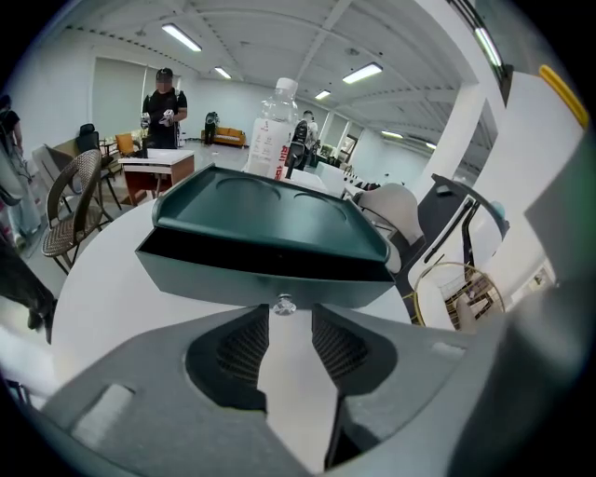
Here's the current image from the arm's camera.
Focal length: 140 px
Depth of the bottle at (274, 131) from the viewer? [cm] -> I'd estimate 17.4 centimetres.
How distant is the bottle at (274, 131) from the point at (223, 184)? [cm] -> They're about 10.6 centimetres apart.
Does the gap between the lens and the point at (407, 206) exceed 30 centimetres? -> Yes
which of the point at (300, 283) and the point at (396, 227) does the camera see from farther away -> Looks like the point at (396, 227).
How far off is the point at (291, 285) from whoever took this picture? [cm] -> Roughly 12.0 centimetres from the viewpoint.
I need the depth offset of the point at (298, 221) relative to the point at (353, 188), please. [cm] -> Just about -141.6 centimetres.
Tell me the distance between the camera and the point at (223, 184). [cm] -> The point at (223, 184) sits about 16.3 centimetres away.
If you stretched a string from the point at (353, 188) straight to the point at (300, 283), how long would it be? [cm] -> Straight line: 172.7 centimetres.
